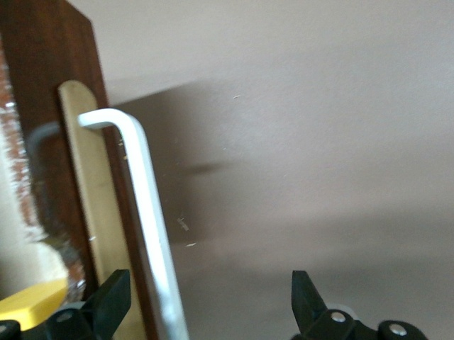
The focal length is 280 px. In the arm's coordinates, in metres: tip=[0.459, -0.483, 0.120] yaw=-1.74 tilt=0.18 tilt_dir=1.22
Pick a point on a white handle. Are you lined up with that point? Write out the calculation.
White handle: at (101, 118)
Spot straight below the gripper: (241, 224)
Error right in the picture ≈ -0.058 m
Error up in the picture ≈ 0.095 m
Picture right, in the arm's axes = (cos(yaw), sin(yaw)) = (cos(-1.74), sin(-1.74)) = (-0.168, -0.986)
Picture up, in the arm's axes = (-sin(yaw), cos(yaw)) = (0.986, -0.168)
Move = error right × picture right + error up × picture up = -0.058 × (-0.168, -0.986) + 0.095 × (0.986, -0.168) = (0.103, 0.041) m
New position = tip + move = (0.459, -0.483) + (0.103, 0.041) = (0.562, -0.442) m
Distance to move = √(0.103² + 0.041²) = 0.111 m
Lined up (within 0.02 m)? 0.111 ≥ 0.02, so no
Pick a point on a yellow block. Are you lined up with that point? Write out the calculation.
Yellow block: at (30, 306)
Spot straight below the gripper: (241, 224)
Error right in the picture ≈ -0.095 m
Error up in the picture ≈ -0.009 m
Picture right, in the arm's axes = (cos(yaw), sin(yaw)) = (cos(-1.74), sin(-1.74)) = (-0.168, -0.986)
Picture up, in the arm's axes = (-sin(yaw), cos(yaw)) = (0.986, -0.168)
Move = error right × picture right + error up × picture up = -0.095 × (-0.168, -0.986) + (-0.009) × (0.986, -0.168) = (0.007, 0.095) m
New position = tip + move = (0.459, -0.483) + (0.007, 0.095) = (0.466, -0.388) m
Distance to move = √(0.007² + 0.095²) = 0.095 m
Lined up (within 0.02 m)? 0.095 ≥ 0.02, so no
